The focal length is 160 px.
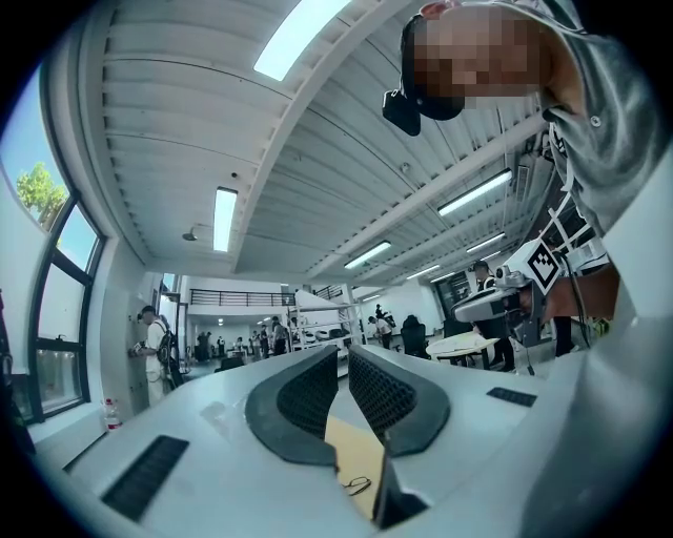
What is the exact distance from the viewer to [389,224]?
8.080 ft

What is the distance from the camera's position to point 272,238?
253.5 centimetres

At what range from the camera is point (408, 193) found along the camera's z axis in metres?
2.103

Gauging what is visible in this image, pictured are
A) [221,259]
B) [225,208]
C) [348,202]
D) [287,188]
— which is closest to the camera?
[225,208]

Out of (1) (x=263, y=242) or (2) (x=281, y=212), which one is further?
(1) (x=263, y=242)

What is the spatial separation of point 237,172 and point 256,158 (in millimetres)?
273

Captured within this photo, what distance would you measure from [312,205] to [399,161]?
1.212 meters

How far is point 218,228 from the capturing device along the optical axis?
1.528 m

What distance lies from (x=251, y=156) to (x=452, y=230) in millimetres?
3945

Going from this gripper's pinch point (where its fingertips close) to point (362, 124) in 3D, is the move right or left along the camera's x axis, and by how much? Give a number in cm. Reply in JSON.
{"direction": "right", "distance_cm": 19.0}

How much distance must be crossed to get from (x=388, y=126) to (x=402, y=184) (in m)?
0.852

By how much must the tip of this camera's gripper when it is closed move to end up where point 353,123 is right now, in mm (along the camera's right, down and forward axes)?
(112, -1352, 1026)

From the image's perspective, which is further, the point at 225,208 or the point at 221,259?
the point at 221,259

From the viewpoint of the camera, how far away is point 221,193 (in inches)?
45.45

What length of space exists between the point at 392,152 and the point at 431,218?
1.728 meters

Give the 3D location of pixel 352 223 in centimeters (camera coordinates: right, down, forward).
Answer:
(20.5, -73.9, 257.6)

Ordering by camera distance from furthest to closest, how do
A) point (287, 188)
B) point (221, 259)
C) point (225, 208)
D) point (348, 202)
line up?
point (221, 259) > point (348, 202) > point (287, 188) > point (225, 208)

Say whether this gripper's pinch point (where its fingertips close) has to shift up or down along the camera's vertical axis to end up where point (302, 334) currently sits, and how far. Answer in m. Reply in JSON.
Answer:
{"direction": "down", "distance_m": 1.323}

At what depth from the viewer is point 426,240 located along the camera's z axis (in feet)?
11.698

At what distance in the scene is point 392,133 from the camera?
49.56 inches

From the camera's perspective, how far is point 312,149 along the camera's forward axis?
1.328 meters

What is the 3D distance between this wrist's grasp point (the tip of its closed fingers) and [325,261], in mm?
3493

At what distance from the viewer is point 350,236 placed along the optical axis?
295.8cm

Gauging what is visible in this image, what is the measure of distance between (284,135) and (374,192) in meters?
1.359

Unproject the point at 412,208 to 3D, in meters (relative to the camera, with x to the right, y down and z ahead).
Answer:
(1.073, -0.882, 2.170)

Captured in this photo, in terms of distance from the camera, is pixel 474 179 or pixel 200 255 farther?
pixel 200 255

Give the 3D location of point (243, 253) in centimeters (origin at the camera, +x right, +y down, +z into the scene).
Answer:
(-182.9, -26.6, 273.1)
